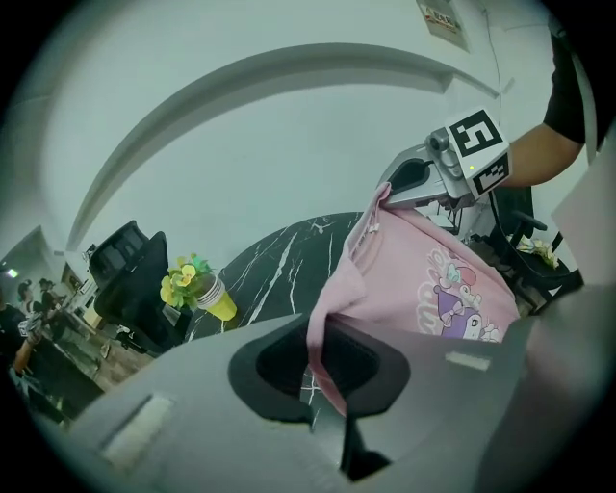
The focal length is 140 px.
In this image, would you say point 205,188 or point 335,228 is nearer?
point 335,228

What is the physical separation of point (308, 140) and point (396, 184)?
65.8 centimetres

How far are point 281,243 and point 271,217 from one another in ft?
1.40

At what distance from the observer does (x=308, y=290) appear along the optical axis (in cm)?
32.8

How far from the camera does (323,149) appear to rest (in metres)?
0.70

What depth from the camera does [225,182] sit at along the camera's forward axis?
2.401ft

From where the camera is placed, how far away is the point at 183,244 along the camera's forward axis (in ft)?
2.97

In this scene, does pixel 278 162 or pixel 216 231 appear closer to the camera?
pixel 278 162

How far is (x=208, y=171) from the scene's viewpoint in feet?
2.24

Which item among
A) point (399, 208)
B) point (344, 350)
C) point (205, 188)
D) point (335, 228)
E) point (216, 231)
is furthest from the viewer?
point (216, 231)

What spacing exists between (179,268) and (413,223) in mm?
423

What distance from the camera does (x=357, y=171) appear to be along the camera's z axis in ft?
2.55

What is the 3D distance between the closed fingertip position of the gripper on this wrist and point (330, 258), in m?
0.29

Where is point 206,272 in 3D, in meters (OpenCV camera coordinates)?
(-0.217, 0.064, 0.261)

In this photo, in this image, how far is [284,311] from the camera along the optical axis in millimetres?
292

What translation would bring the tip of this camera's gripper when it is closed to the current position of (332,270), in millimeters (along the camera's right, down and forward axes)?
(47, 17, 253)

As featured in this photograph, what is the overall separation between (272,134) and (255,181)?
0.27 metres

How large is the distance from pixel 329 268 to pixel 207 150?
0.87 metres

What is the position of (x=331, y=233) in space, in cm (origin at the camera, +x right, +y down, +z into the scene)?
(7.2, -3.1, 50.2)

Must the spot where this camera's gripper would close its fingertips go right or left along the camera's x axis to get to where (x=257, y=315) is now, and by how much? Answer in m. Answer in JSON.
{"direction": "left", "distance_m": 0.128}

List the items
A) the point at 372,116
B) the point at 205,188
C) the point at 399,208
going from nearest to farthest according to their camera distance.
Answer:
the point at 399,208 → the point at 372,116 → the point at 205,188

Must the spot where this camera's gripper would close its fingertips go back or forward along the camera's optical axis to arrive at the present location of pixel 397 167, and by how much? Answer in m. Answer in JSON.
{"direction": "forward", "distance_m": 0.083}

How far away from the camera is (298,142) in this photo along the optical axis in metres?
0.67

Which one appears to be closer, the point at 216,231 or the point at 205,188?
the point at 205,188

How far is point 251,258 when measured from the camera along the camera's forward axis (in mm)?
479

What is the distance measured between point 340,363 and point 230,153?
3.009 feet

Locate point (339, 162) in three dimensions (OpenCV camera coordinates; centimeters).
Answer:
(15.7, -44.5, 74.1)
